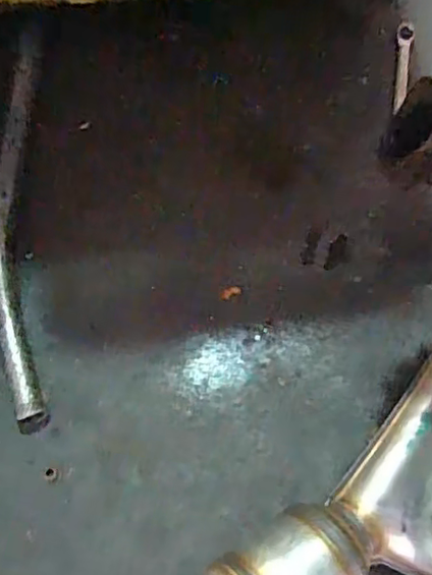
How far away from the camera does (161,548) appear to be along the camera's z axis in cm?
59.8

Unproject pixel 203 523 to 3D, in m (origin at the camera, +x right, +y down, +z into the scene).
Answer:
(-0.013, 0.244, 0.613)

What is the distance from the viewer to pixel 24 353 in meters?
0.655

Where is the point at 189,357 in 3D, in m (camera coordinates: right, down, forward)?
(-0.030, 0.082, 0.683)

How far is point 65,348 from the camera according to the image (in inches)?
26.66

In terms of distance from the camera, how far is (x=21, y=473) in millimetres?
618

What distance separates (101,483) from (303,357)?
255mm

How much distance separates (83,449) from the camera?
24.94 inches

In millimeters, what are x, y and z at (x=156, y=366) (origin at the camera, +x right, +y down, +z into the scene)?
(-64, 91, 675)

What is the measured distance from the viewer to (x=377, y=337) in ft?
2.327

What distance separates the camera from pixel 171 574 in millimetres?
585

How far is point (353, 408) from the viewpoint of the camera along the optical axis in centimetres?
67.1

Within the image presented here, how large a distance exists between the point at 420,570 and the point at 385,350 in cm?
23.6

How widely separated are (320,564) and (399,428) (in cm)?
15.6

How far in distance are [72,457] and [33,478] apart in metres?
0.045

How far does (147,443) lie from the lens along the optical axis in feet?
2.120
